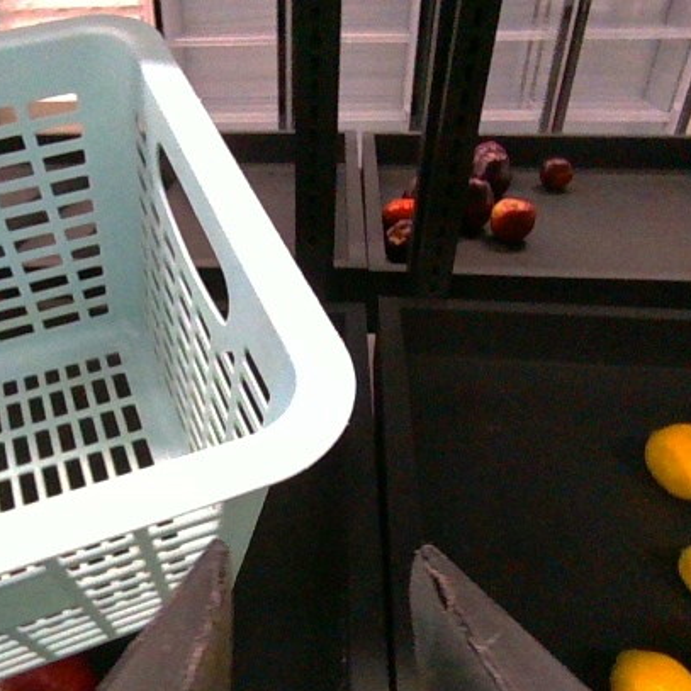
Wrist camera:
| side offset from the gripper to the basket at (280, 391) (cm; count right as positive) | -0.3 |
| the basket at (280, 391) depth along approach from fingertips (cm) | 11.9 |
